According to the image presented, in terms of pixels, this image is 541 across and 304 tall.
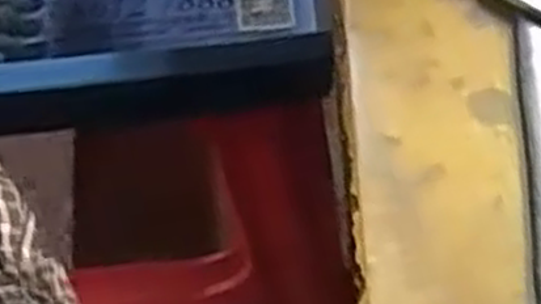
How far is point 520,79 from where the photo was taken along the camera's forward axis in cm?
32.0

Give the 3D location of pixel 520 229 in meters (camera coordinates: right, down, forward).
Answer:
(0.072, 0.022, 0.297)

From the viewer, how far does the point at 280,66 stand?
443 mm

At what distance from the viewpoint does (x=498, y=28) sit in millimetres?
329

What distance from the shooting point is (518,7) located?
32.9cm

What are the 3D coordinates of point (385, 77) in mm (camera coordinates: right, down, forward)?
(36, -23, 325)

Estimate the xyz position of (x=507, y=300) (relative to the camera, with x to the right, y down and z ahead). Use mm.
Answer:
(66, 41, 288)

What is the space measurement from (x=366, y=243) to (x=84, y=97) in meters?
0.197

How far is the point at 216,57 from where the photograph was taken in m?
0.438

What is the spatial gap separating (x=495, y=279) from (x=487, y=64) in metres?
0.071

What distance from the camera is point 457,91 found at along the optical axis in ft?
1.055

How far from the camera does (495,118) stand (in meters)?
0.317

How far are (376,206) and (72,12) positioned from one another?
27.5cm

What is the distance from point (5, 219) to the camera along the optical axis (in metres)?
0.258

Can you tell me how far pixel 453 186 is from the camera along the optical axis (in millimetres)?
307
